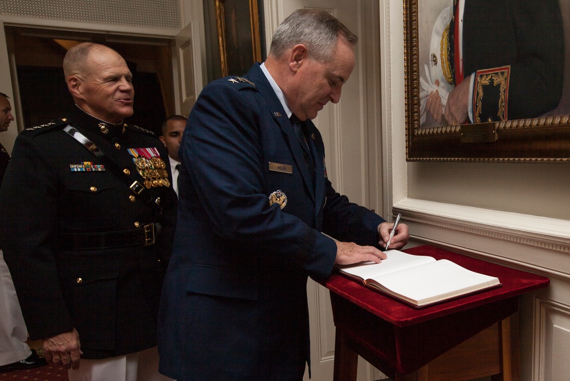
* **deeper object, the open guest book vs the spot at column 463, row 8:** The spot at column 463, row 8.
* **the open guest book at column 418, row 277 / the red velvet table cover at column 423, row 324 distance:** 0.10 m.
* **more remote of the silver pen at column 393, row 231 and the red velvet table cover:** The silver pen.
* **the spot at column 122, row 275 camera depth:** 1.69 m.
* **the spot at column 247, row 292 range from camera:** 1.40 m.
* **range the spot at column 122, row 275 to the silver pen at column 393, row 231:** 0.78 m.
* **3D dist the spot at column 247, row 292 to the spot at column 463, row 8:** 0.87 m.
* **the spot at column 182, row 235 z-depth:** 1.45 m.
